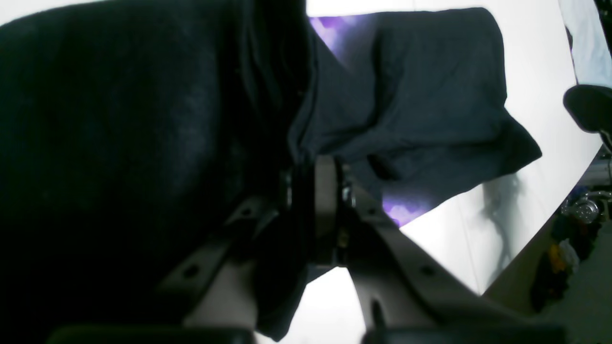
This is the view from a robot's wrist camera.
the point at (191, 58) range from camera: 0.113 m
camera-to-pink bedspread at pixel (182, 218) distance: not visible
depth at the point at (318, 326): 0.170 m
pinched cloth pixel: (143, 119)
